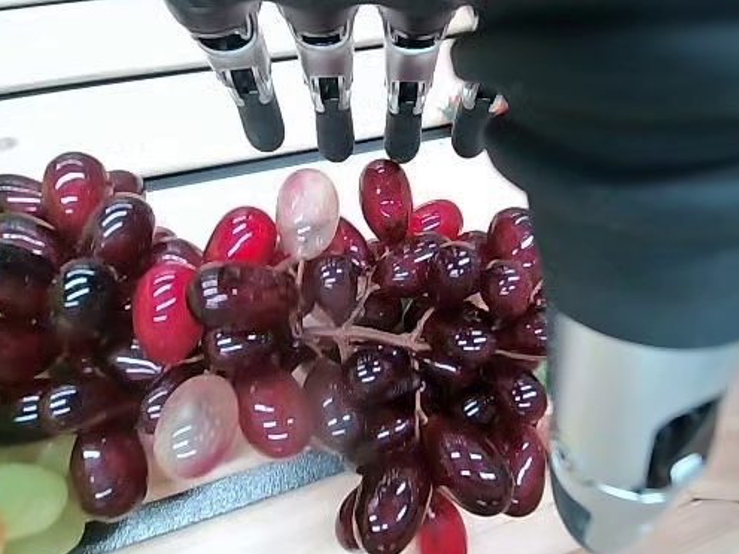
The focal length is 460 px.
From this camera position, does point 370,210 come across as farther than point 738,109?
Yes

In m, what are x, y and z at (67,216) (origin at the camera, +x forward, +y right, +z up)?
(0.180, -0.110, 0.022)

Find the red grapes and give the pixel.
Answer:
(303, 338)

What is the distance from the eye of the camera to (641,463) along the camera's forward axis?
7.1 cm

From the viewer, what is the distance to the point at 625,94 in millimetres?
46

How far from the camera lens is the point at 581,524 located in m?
0.083

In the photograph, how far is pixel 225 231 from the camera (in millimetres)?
182

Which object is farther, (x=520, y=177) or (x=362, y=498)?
(x=362, y=498)

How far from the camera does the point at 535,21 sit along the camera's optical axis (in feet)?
0.163

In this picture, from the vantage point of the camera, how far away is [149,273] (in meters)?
0.159

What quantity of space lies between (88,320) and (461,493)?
0.131 m

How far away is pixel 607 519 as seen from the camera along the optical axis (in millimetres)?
79

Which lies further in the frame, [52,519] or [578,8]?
[52,519]

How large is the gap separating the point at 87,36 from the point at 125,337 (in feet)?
0.805

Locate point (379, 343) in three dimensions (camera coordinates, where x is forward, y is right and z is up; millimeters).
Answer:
(169, 4, -24)

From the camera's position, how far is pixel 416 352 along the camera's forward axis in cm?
17.1

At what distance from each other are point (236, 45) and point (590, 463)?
129 mm

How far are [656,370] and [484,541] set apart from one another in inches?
7.02
